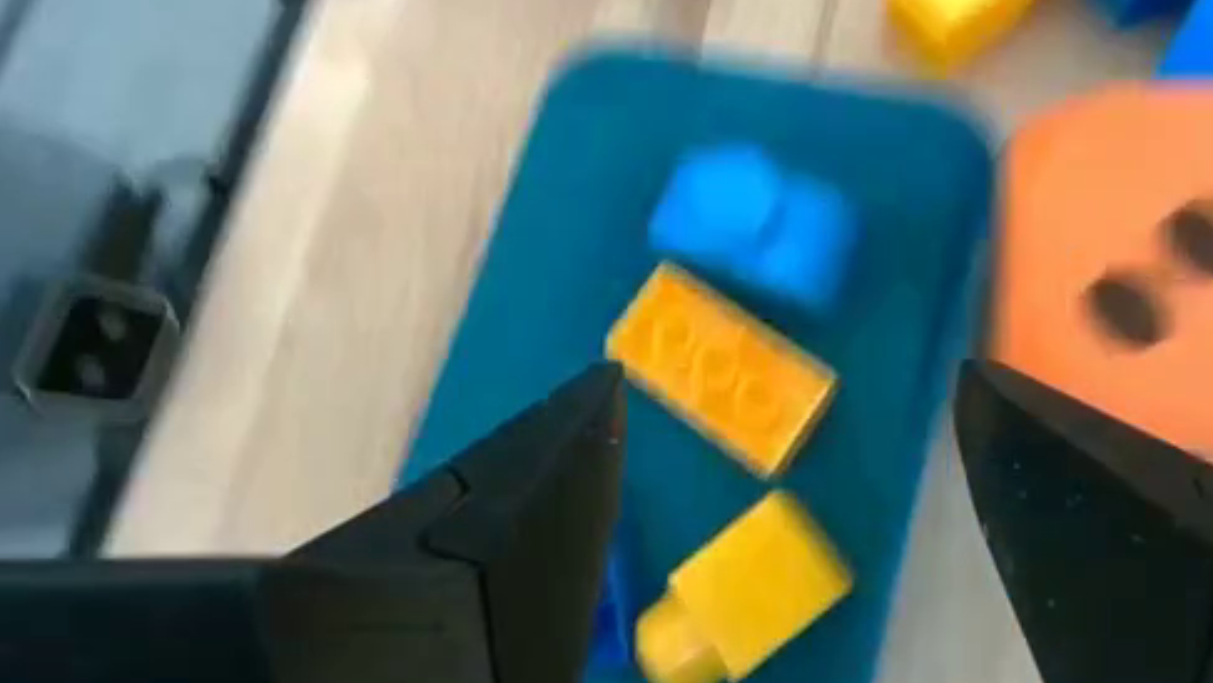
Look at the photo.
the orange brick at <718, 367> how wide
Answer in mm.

Around 36 millimetres.

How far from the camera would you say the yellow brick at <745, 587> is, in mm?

Around 201 millimetres.

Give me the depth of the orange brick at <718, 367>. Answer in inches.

Around 9.2 inches.

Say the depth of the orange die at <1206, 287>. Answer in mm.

Around 161 millimetres.

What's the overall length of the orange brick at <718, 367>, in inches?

Around 2.6 inches.

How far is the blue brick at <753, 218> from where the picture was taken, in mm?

Around 215 millimetres.

